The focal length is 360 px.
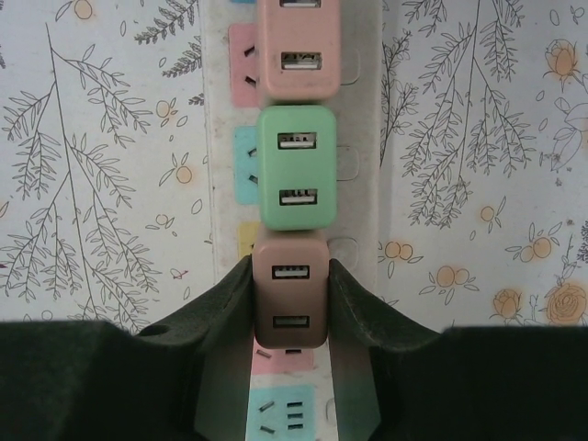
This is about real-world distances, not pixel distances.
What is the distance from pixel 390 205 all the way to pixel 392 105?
0.053m

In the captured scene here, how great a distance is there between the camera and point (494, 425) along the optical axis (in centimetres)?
3.0

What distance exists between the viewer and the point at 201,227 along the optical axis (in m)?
0.192

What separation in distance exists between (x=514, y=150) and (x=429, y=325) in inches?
4.41

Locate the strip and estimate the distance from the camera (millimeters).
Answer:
(360, 184), 165 millimeters

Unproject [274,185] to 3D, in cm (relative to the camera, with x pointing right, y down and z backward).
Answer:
(-0.7, -1.1, -11.5)

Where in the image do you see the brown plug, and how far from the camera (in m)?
[290,276], 0.121 m

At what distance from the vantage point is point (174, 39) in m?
0.175

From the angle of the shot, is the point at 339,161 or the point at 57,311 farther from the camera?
the point at 57,311

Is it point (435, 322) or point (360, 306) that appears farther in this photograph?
point (435, 322)

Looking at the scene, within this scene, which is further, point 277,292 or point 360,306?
point 277,292

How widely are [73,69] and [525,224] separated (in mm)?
256

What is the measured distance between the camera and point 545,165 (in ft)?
0.670

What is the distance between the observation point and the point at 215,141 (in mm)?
157

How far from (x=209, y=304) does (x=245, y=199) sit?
0.244 ft

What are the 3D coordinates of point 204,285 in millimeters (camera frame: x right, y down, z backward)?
(-50, 36, -198)

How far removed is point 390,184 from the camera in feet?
0.649

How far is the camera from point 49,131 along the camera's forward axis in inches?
6.97

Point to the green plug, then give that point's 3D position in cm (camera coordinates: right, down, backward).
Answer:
(294, 170), at (0.0, -1.5, -11.4)

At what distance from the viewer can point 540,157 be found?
203 millimetres
